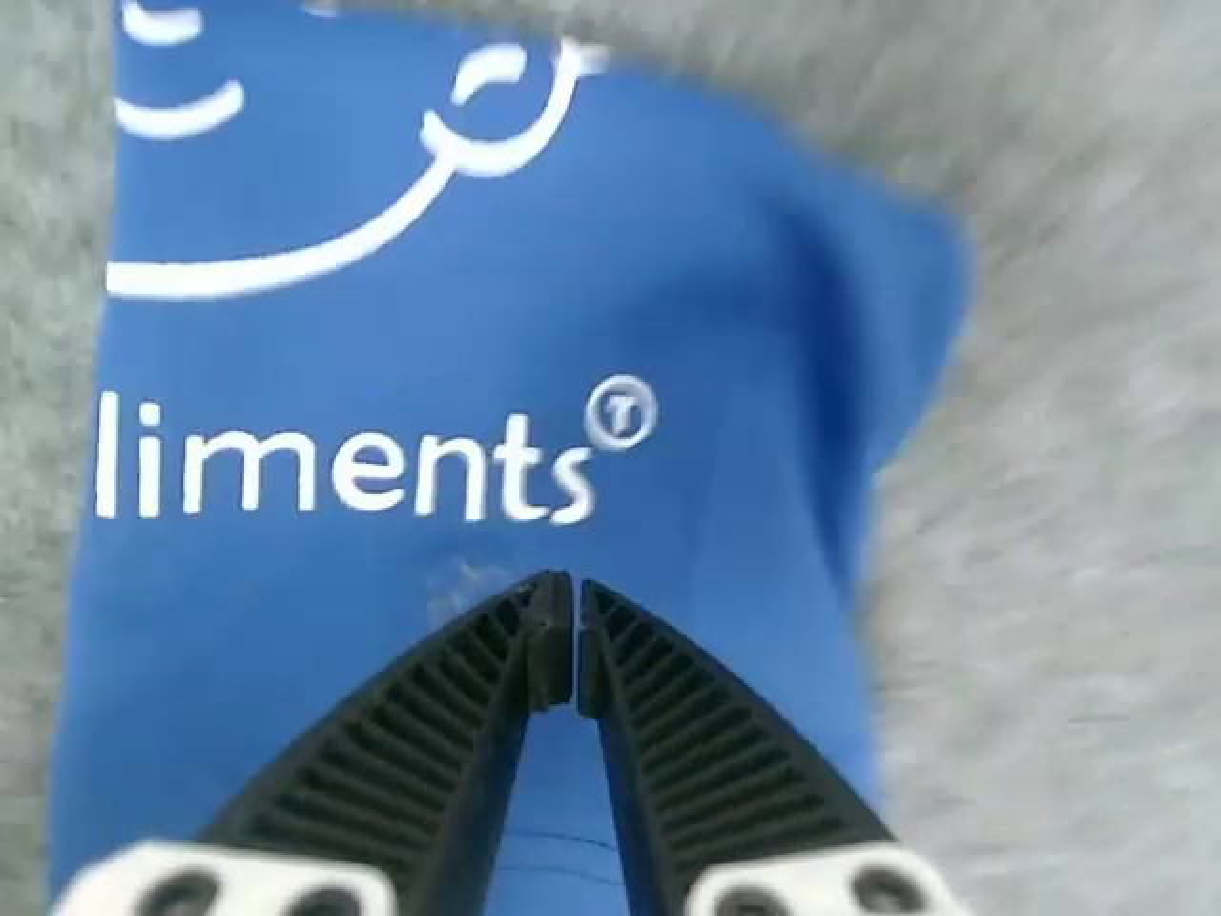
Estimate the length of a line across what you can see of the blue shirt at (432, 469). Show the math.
Physical size: about 14.3 cm
Edge pixels: (95, 441), (867, 507)
Size in the image = sqrt((867 - 95)^2 + (507 - 441)^2) = 775 px
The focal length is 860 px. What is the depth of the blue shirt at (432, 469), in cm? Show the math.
Distance from the camera = focal length * physical size / size in the image = 860 * 14.3 / 775 = 15.9 cm
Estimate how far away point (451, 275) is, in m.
0.15
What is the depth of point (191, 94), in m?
0.14
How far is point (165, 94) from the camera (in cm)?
14.4
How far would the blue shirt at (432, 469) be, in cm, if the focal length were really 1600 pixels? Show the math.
Distance from the camera = focal length * physical size / size in the image = 1600 * 14.3 / 775 = 29.5 cm
